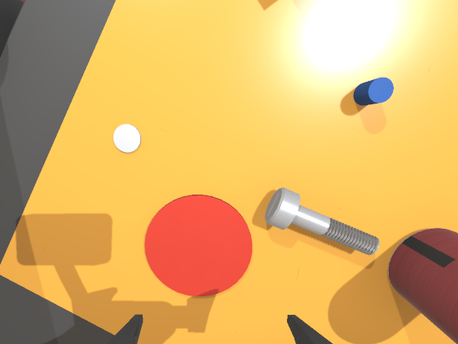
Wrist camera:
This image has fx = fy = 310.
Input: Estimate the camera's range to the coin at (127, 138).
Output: Somewhere near 25 cm.
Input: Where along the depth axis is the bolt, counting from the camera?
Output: Maybe 23 cm.
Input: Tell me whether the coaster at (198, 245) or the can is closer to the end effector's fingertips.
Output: Nearer: the coaster
